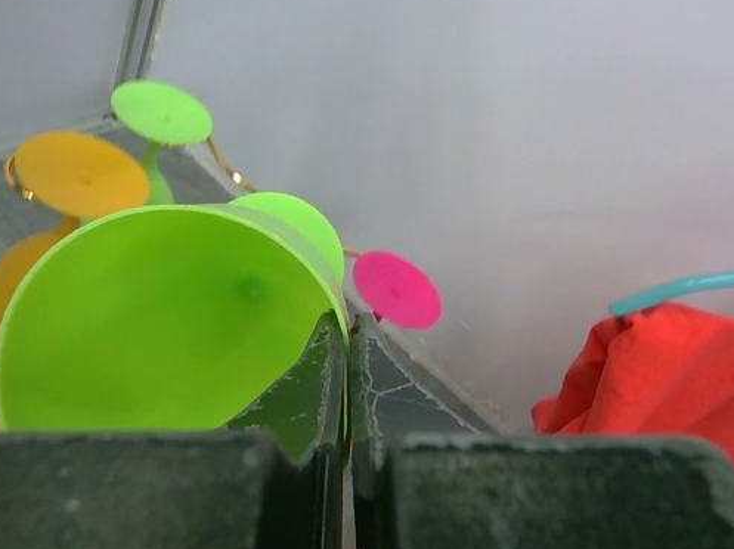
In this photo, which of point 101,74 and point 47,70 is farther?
point 101,74

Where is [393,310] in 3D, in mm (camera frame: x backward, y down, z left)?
(-414, 26, -19)

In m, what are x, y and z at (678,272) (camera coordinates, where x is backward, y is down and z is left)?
(-0.560, -0.002, -0.301)

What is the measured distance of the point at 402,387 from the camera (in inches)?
3.77

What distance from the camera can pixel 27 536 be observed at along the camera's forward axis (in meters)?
0.031

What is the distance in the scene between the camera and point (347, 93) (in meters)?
0.670

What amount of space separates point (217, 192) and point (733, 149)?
608mm

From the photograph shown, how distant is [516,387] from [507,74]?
36.6 centimetres

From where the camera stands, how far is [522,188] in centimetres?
60.5

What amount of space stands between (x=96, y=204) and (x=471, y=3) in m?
0.411

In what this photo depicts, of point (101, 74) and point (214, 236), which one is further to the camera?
point (101, 74)

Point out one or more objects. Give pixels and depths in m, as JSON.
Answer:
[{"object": "bowl", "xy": [164, 328], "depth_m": 0.169}]

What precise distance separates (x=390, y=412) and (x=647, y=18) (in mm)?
525

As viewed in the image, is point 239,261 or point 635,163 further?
point 635,163

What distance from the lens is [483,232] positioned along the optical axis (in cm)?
64.7

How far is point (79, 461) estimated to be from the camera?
3.3cm

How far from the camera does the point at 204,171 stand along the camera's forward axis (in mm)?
818

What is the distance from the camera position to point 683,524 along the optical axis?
0.104 feet
